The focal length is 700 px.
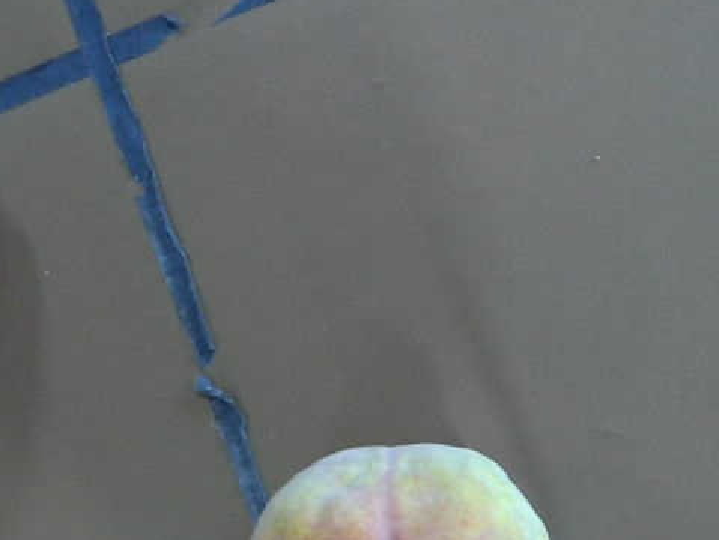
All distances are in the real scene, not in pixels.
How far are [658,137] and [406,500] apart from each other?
13.2 centimetres

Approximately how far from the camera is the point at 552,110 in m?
0.215

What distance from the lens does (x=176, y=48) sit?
8.58 inches

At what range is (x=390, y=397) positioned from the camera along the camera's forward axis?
21.9 centimetres

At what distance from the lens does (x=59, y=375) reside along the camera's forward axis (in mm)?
223

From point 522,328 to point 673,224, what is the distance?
54 millimetres

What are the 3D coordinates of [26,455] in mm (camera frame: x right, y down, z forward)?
(-110, 61, 224)

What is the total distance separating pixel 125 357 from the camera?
222 mm

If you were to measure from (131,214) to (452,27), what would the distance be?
0.117 m

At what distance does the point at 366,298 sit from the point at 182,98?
87 mm

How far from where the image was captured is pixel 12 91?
0.220m

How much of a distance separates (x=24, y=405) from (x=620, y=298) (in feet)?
0.632

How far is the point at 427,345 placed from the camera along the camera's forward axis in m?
0.219

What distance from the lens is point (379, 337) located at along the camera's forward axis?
0.219 m

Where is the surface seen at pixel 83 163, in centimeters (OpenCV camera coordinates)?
(-9.0, -3.5, 22.0)

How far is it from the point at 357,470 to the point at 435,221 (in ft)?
0.266

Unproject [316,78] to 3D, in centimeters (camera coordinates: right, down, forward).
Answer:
(-1.3, -6.0, 21.7)

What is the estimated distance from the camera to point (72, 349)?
22.2 centimetres
